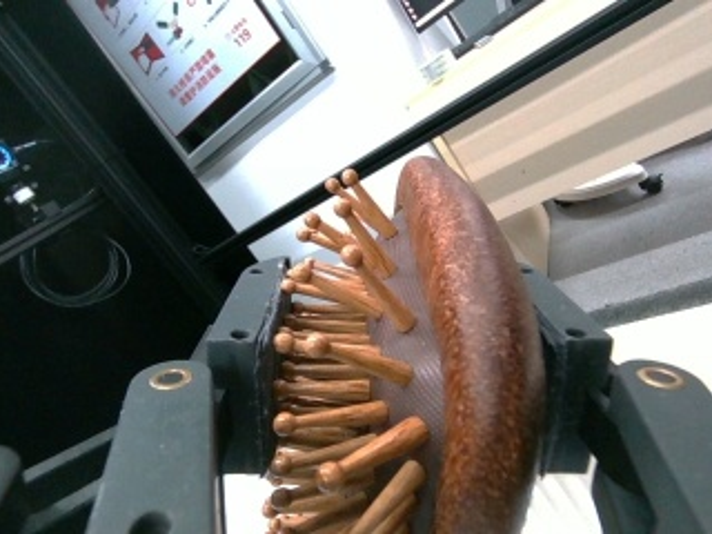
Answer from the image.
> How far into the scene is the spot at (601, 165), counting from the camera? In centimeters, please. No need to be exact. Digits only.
120
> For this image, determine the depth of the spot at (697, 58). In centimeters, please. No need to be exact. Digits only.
102
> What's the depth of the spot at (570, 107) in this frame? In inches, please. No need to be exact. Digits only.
45
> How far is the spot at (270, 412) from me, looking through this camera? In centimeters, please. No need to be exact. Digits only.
9
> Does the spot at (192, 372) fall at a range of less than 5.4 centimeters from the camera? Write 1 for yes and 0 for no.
0
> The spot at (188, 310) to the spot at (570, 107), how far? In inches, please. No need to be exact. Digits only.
47
